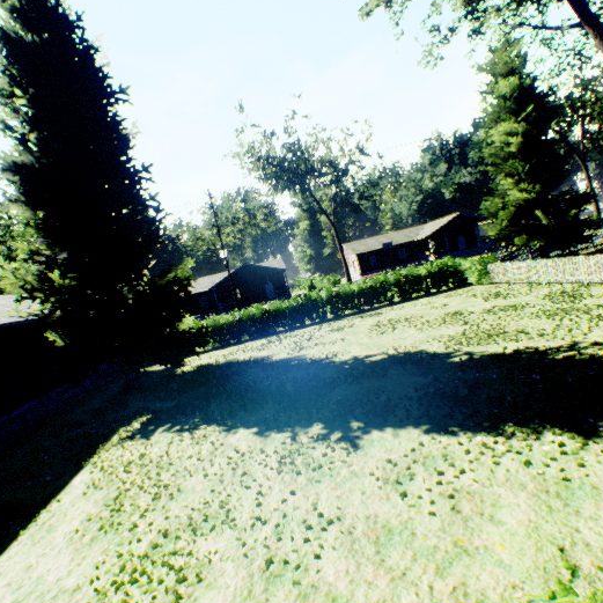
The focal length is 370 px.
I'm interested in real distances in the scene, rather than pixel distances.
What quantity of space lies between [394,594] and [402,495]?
165 centimetres

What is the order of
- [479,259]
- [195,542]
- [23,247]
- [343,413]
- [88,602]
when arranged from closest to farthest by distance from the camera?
[88,602] < [195,542] < [343,413] < [23,247] < [479,259]

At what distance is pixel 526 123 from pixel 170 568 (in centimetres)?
3330

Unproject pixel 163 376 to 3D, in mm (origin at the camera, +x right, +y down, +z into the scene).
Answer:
(-7534, 4109, 19795)

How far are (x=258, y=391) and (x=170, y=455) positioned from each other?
4.12 metres

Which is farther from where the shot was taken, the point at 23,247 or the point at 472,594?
the point at 23,247

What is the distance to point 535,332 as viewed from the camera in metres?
12.3

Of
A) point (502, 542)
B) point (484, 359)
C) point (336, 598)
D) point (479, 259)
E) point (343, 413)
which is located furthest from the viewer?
point (479, 259)

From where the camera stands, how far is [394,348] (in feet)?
47.4

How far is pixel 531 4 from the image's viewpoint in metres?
19.6

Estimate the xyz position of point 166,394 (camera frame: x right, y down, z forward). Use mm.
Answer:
(-5861, 3998, 15668)

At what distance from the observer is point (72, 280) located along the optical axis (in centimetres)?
1442

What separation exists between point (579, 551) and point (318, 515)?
322cm

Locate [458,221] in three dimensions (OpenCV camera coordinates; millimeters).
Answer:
(23512, -11977, 57022)

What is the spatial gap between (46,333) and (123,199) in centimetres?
677

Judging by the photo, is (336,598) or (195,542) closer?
(336,598)

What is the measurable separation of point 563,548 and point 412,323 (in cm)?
1430

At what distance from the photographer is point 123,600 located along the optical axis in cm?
478

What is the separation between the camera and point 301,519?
580 centimetres

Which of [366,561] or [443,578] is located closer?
[443,578]

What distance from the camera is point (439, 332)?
50.7 ft

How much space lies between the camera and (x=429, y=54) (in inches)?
869

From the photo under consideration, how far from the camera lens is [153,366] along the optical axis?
24205 millimetres
